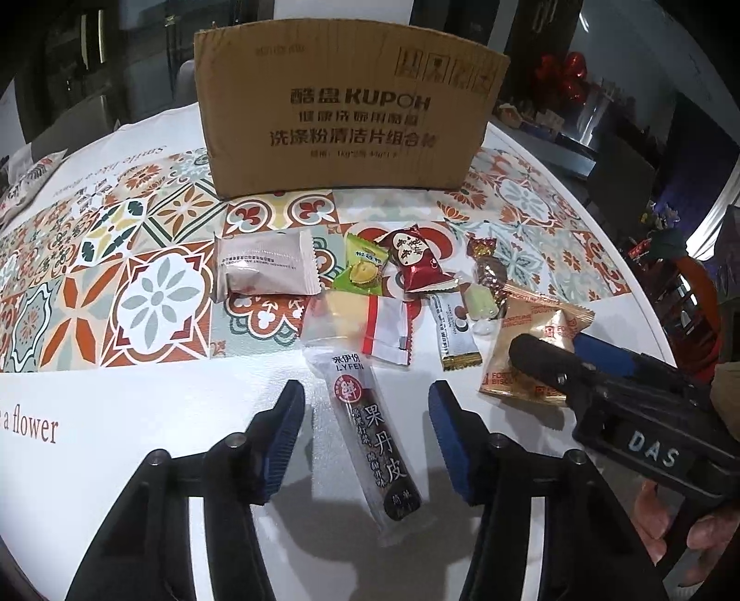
Say which is nearer to the lens: the table at (162, 415) or the red packet at (416, 260).

It looks like the table is nearer.

Say which is nearer to the lens: the cardboard box at (342, 119) or the fruit leather bar at (376, 438).

It looks like the fruit leather bar is nearer.

How wide is the small white bar at (455, 335) from the gripper's point of view? Round it.

I'd put it at 2 centimeters.

Tell me the distance from the camera to the green durian sweet at (363, 270). Round it.

17 centimeters, roughly.

